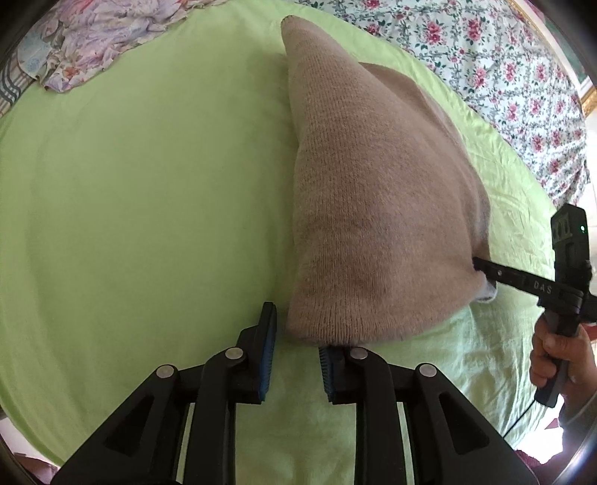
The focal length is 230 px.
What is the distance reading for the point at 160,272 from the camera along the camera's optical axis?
10.9 cm

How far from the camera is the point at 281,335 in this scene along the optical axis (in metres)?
0.12

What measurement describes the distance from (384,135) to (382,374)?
116 millimetres

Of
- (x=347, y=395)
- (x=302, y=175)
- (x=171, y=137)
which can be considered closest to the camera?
(x=347, y=395)

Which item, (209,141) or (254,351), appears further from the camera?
(209,141)

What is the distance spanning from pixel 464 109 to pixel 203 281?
56.0 cm

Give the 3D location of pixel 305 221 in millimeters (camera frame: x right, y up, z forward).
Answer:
(5, 14, 109)

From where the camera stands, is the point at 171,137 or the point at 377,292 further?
the point at 171,137

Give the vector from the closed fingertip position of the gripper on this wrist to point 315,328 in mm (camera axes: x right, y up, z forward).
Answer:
(9, 2, -39)

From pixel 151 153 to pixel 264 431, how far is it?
18.7 cm

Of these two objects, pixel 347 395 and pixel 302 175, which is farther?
pixel 302 175

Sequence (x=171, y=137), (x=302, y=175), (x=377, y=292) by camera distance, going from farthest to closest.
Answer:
1. (x=171, y=137)
2. (x=302, y=175)
3. (x=377, y=292)

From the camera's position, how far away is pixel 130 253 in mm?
106

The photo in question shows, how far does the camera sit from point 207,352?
0.340 ft

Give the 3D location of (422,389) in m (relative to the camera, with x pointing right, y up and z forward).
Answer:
(0.041, -0.044, 0.055)

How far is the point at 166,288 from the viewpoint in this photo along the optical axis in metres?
0.11

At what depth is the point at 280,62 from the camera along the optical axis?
0.660ft

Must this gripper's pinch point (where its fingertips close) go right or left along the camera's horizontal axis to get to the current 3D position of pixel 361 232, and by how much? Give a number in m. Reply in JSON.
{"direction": "right", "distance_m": 0.028}

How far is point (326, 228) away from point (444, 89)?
482mm

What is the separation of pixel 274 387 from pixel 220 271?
7.0 centimetres

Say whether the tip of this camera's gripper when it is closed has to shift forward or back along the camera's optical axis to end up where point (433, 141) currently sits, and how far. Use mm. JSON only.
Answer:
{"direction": "forward", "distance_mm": 24}

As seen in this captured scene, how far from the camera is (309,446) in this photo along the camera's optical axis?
9.8cm

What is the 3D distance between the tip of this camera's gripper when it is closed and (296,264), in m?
0.03

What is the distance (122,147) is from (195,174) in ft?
0.22

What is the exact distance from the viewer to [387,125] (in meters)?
0.11

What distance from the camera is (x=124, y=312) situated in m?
0.10

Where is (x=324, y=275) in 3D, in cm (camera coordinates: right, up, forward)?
(1.3, -1.1, 9.7)
